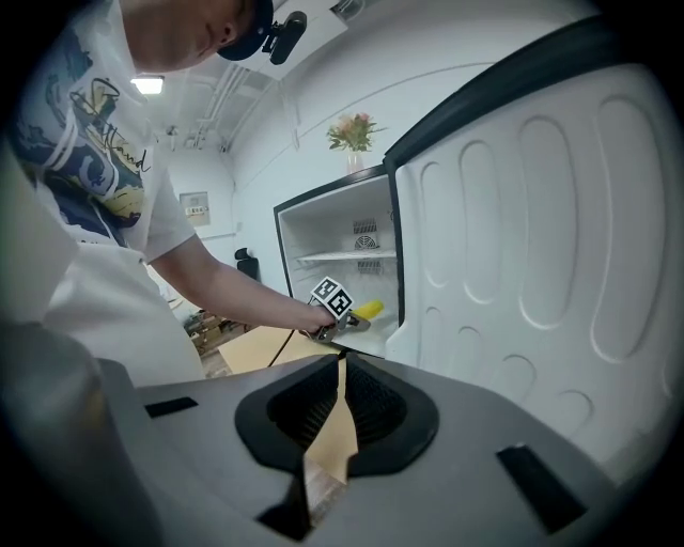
How much farther from the camera is the corn @ column 369, row 310 than the spot at column 445, row 293? Answer: approximately 12.7 in
depth check: the spot at column 440, row 355 vs the spot at column 461, row 311, which is farther Answer: the spot at column 440, row 355
depth of the spot at column 391, row 227 Answer: approximately 18.9 in
Depth of the spot at column 340, row 337 from the viewer? Answer: approximately 18.9 in
Tell me which of the spot at column 269, row 341 and the spot at column 377, row 199 sits nearer to the lens. Answer: the spot at column 377, row 199
